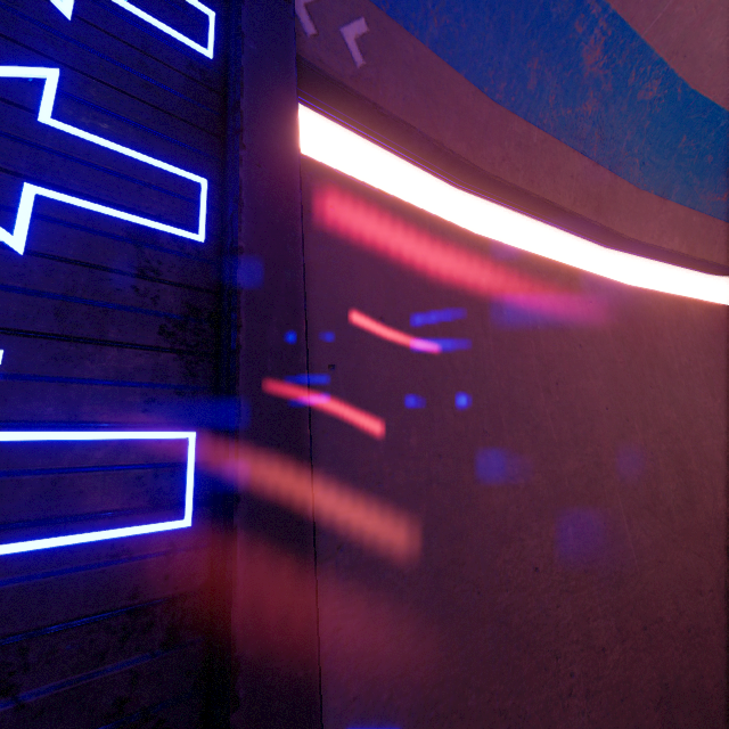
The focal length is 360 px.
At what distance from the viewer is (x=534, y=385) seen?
453 cm

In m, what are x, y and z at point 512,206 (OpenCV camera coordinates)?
(2.28, -2.44, 5.64)

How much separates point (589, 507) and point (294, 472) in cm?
421

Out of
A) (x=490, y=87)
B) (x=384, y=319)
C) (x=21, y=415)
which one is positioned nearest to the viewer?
(x=21, y=415)

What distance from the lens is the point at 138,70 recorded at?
6.75 ft

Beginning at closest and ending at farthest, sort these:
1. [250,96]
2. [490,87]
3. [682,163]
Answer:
1. [250,96]
2. [490,87]
3. [682,163]

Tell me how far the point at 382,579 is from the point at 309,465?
1472 mm

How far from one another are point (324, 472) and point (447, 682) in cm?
188

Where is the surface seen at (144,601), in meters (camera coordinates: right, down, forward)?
(-0.87, 0.94, 1.44)

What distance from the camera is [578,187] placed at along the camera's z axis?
569 centimetres

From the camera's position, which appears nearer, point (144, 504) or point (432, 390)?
point (144, 504)

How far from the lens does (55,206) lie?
1.63m

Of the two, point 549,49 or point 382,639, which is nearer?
point 382,639

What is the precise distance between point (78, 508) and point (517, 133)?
19.8 ft

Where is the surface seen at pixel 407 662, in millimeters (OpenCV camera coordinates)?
(308, 2150, 2631)

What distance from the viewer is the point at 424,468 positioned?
127 inches

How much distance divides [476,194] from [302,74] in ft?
9.59

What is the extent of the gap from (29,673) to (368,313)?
2.84 metres

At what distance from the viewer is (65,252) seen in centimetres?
160

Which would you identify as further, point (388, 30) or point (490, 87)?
point (490, 87)

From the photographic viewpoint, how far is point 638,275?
749 cm

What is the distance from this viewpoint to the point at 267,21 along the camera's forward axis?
2477mm

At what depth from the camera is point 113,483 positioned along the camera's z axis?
1.49 m
